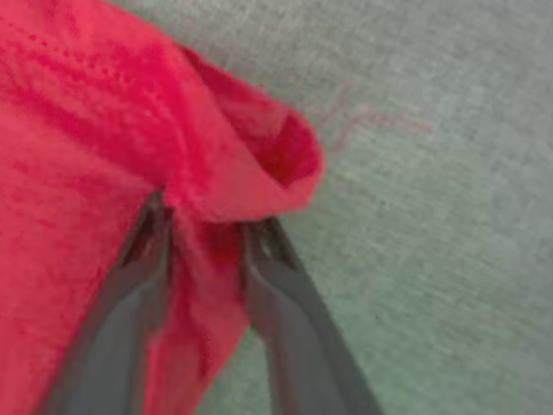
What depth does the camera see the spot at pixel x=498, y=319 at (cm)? Roughly 12.6 cm.
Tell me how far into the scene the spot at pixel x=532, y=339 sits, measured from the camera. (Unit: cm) Roughly 12.9 cm.
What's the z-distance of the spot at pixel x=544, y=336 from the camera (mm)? Roughly 130 mm.
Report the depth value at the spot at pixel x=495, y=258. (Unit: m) Roughly 0.122 m.
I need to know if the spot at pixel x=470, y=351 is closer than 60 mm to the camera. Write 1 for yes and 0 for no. 0
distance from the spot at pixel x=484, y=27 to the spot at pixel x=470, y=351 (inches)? Roughly 3.2 in.
